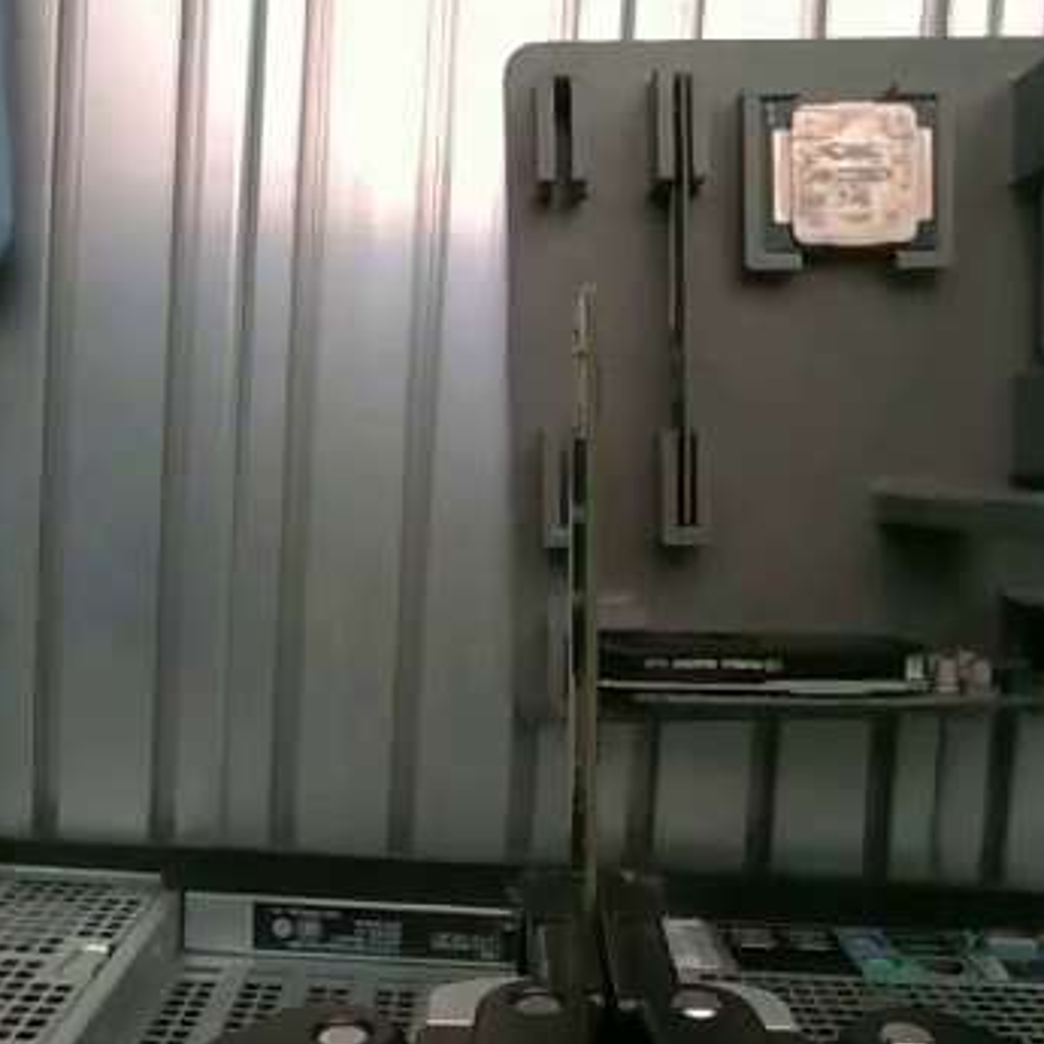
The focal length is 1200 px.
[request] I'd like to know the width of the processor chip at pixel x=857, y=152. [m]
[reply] 0.045
